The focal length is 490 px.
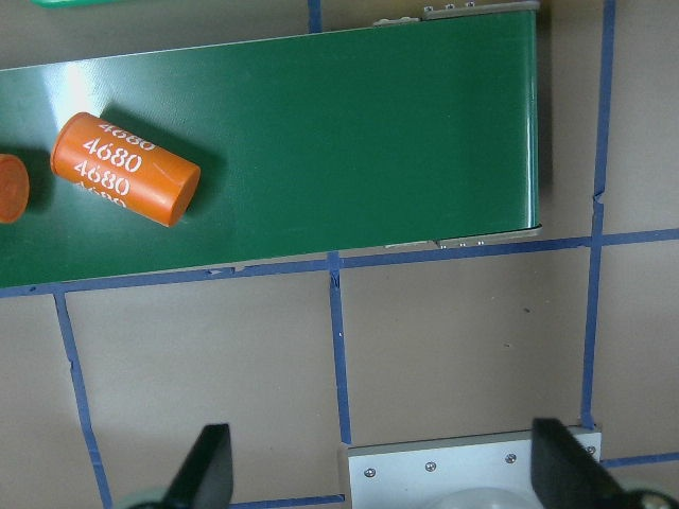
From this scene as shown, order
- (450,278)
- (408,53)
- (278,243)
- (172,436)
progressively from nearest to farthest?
(408,53), (278,243), (450,278), (172,436)

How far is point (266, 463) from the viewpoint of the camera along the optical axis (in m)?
0.489

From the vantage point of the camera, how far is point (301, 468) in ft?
1.615

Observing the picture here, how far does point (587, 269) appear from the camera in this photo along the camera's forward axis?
1.476 feet

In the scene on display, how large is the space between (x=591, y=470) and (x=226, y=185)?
291 millimetres

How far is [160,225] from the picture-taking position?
0.355 m

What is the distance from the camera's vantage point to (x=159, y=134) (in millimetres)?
340

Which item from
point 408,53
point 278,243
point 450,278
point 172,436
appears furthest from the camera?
point 172,436

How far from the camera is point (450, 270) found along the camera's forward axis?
1.457 ft

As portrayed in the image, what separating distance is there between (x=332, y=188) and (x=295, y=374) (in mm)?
201

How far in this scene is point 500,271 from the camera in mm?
447

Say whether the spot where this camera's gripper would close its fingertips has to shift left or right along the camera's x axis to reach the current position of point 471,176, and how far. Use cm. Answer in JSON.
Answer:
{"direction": "right", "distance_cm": 8.1}

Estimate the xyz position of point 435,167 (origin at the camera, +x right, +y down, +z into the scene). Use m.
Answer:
(0.066, -0.062, 0.349)

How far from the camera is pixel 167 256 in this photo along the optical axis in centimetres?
35.9

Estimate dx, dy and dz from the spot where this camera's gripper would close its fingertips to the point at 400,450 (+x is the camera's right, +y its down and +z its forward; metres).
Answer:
(0.046, 0.134, 0.323)

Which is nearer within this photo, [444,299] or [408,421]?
[444,299]

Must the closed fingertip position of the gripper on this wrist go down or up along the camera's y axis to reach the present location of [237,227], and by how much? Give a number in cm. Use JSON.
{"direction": "up", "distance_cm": 7.7}

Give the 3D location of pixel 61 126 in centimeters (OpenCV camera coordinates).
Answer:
(-19.2, -8.8, 33.7)

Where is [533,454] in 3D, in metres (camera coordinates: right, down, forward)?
(0.056, 0.059, 0.145)

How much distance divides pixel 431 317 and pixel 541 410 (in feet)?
0.501

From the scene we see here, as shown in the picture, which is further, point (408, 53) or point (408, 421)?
point (408, 421)

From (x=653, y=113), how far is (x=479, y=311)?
0.733 feet

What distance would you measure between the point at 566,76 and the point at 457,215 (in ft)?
0.533

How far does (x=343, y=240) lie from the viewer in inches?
14.13

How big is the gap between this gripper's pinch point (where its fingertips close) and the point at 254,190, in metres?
0.228

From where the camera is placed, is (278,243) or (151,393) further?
(151,393)

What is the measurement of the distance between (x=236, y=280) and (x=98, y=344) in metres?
0.141
